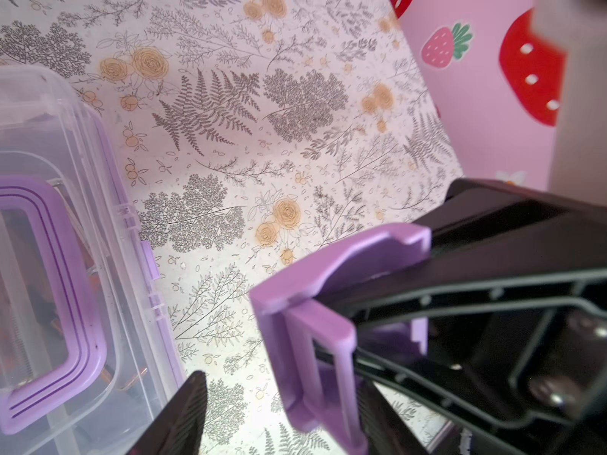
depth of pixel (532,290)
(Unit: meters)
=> 0.067 m
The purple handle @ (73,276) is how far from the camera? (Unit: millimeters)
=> 136 mm
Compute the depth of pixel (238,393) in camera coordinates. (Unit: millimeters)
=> 276 mm
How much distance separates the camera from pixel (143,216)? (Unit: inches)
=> 10.5 in
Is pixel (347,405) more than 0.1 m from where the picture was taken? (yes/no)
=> No
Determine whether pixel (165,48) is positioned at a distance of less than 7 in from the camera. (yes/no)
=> No
